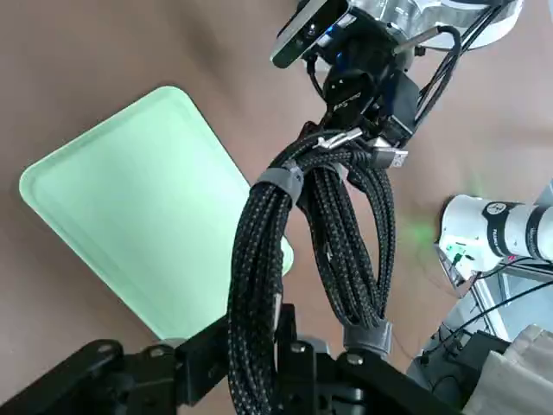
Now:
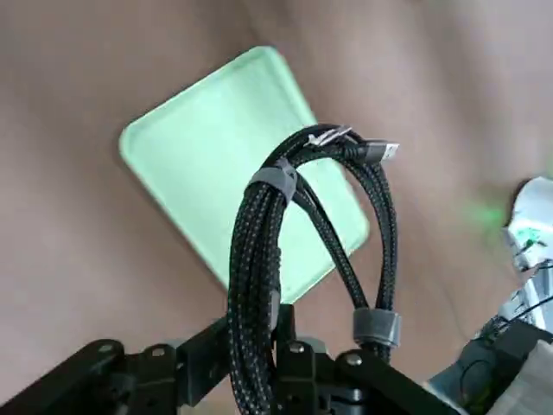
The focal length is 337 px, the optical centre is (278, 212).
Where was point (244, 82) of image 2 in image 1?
[150, 122]
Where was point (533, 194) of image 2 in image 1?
[457, 211]
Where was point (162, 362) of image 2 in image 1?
on the gripper
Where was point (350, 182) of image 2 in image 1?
hidden
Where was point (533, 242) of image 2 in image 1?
[461, 256]
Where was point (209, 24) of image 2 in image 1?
[111, 69]
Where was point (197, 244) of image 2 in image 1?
[111, 283]
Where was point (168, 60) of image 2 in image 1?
[68, 104]
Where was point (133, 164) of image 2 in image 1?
[35, 207]
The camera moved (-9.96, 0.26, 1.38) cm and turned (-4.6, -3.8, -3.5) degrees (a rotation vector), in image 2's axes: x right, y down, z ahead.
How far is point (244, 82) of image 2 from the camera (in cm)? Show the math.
Same point in image 1: (150, 122)
Lens distortion: small
Corrected for the turn = (150, 122) rotated by (4.6, 3.8, 3.5) degrees = (179, 88)
Shift in x = 179 - 244 = -65 px
Pixels from centre = 179 - 278 = -99 px
Depth = (focal length * move right - pixels from centre * move ahead) / shift = (337 * (-9.96) - (-99) * 1.38) / (-65) = (-3356.52 - (-136.62)) / (-65) = -3219.9 / (-65) = 49.5 cm
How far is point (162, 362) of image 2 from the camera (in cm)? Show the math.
Same point in image 1: it moves with the camera, so can't triangulate
Estimated depth ≈ 10.1 cm
